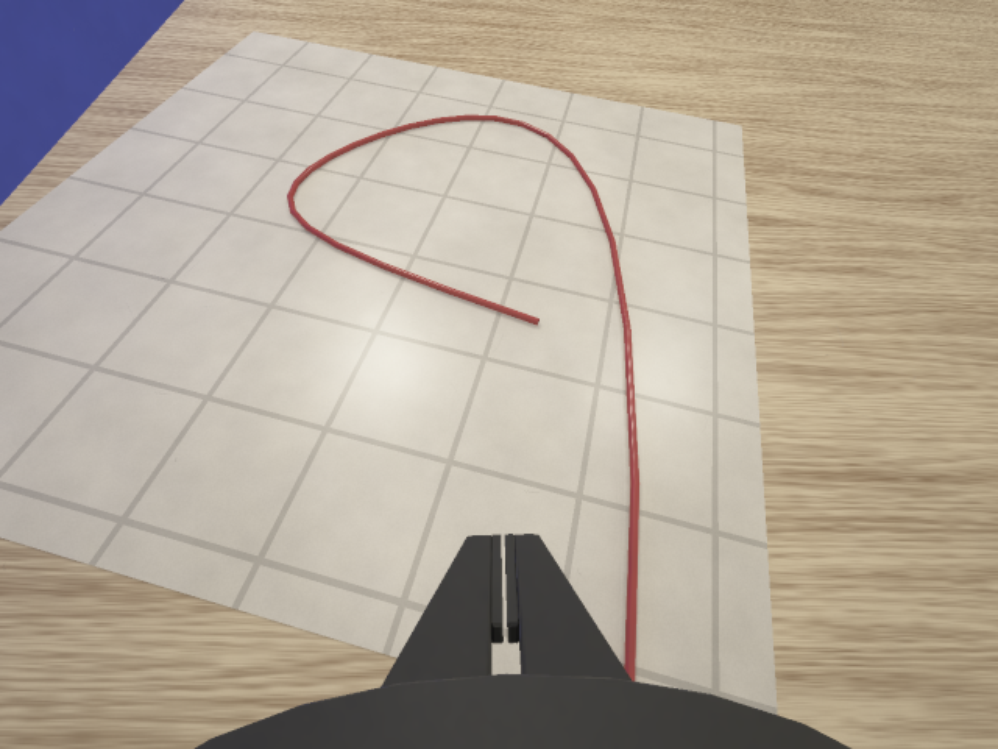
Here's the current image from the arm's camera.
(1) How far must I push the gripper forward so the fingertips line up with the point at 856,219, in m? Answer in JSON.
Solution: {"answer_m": 0.265}
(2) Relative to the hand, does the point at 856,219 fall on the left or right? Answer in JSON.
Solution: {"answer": "right"}
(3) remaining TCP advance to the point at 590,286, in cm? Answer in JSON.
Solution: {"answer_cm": 19.8}
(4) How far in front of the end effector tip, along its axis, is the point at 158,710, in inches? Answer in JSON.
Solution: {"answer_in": 1.1}
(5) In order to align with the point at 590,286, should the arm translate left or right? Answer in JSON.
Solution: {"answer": "right"}
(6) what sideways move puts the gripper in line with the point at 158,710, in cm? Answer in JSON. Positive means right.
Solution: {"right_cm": -11.5}
